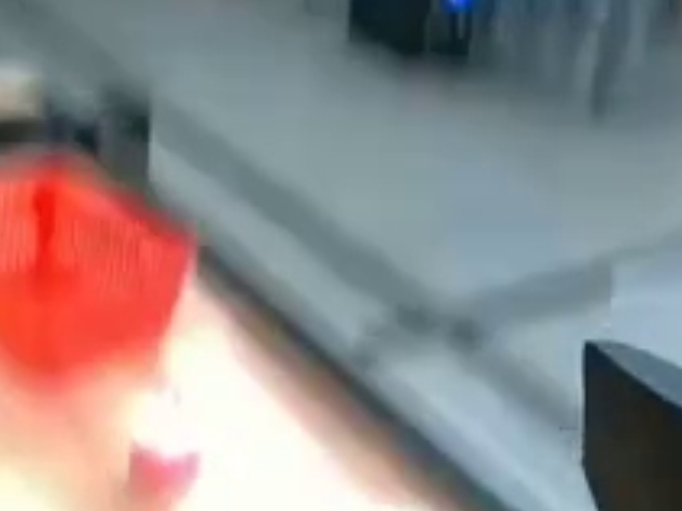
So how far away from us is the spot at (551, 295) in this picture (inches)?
97.4 inches or so.
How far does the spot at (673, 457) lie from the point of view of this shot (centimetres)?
Around 9.5 centimetres.
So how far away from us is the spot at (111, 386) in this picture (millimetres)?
I'd say 563 millimetres.
